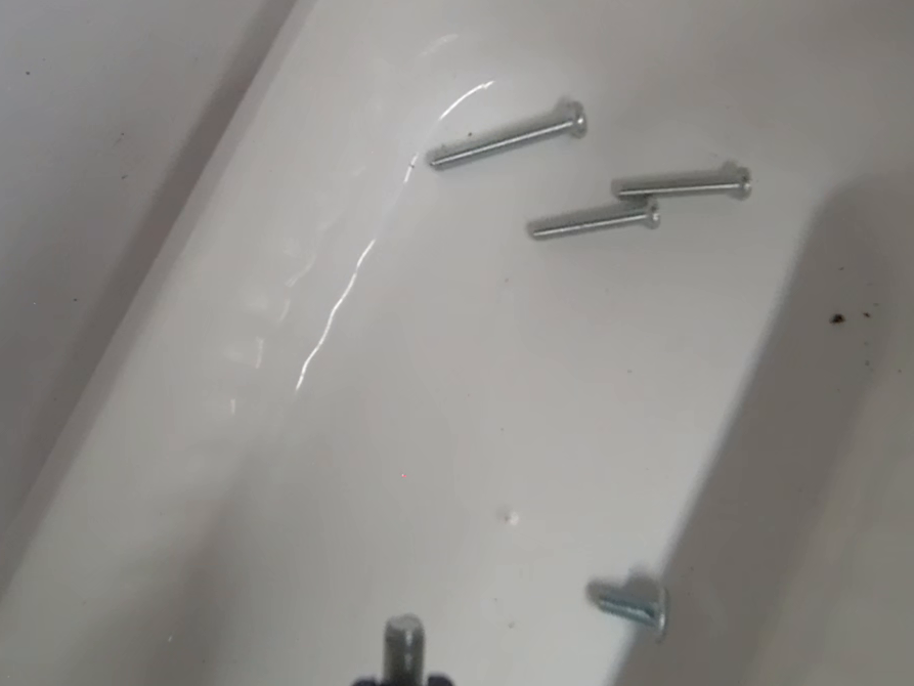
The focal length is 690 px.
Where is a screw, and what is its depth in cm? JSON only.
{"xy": [561, 120], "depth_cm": 19.5}
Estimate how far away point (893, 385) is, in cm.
17.1
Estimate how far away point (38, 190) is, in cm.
23.0
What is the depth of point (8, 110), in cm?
23.8
